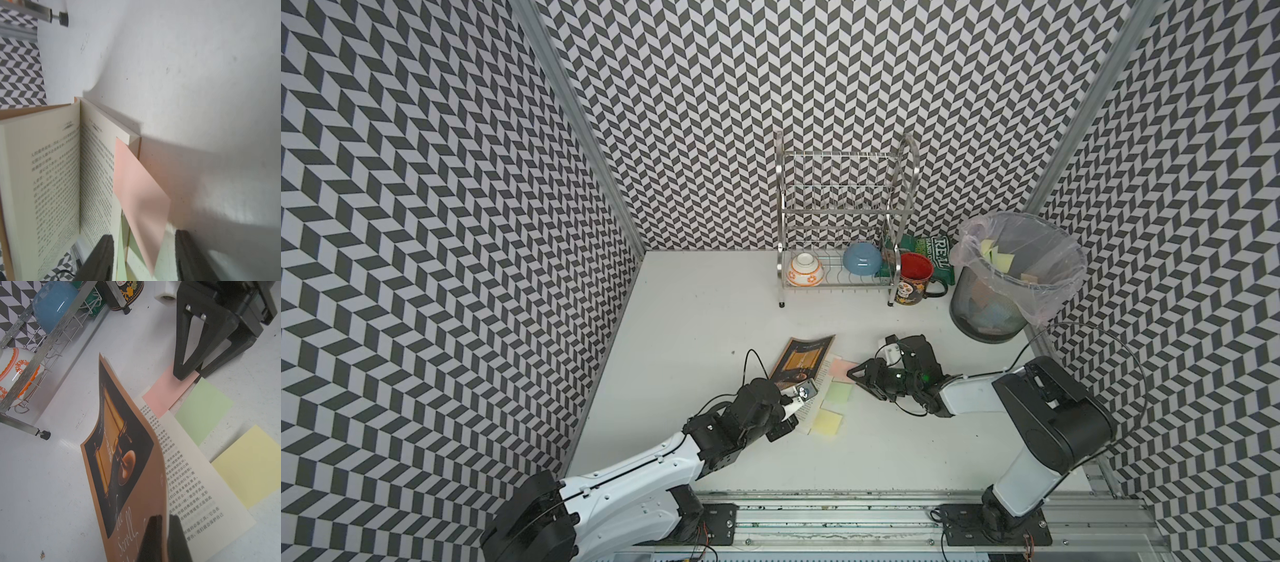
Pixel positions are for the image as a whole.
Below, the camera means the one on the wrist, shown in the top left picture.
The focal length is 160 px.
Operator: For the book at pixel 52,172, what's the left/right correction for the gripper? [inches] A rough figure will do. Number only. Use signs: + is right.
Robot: -3
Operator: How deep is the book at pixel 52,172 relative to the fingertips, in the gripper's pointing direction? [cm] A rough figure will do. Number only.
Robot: 7
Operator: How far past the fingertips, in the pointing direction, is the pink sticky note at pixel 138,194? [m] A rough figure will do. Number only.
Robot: 0.02
